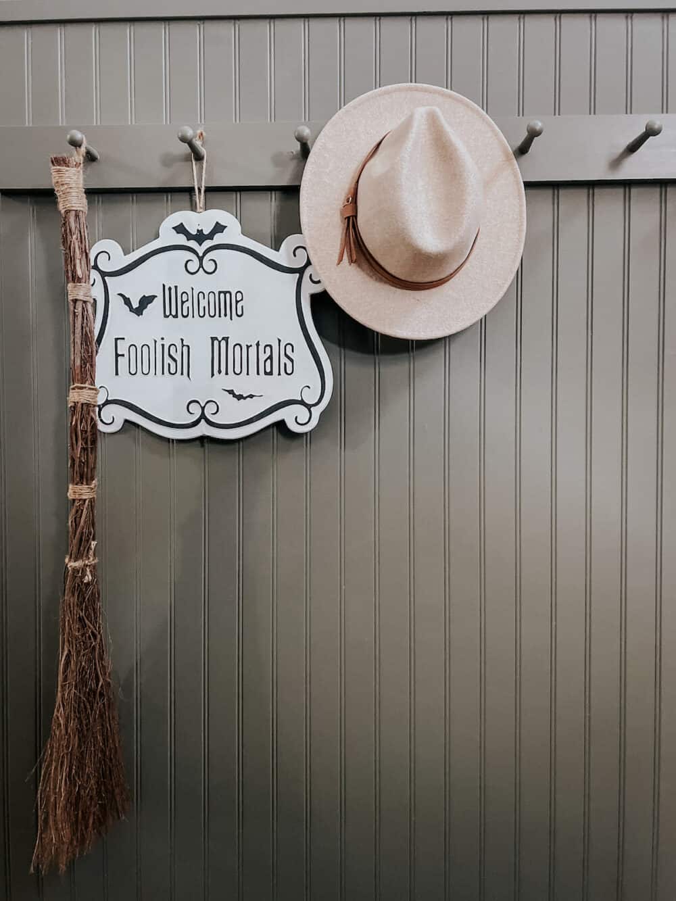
Query: How far does the pinched hat crown @ (419,200) sit from the cream felt hat @ (414,211) in cm? Number only.
Result: 1.6
Query: How far is the natural twine cord @ (204,176) from me, looking through this camera in cm? Number only.
Result: 96.4
Query: depth from camera for the cream felt hat @ (414,211)
I need it in cm. Number only.
Result: 83.9
Query: Which of the decorative scalloped sign @ (207,332) and the pinched hat crown @ (419,200) is at the front, depth-wise?
Result: pinched hat crown
Query: Checking: how far is the wide brim hat @ (493,222) from my camera right now in cm? Number only.
Result: 92.2
Query: Estimate the camera's range to pixel (297,621). I need it in cm. Number only.
Result: 99.8
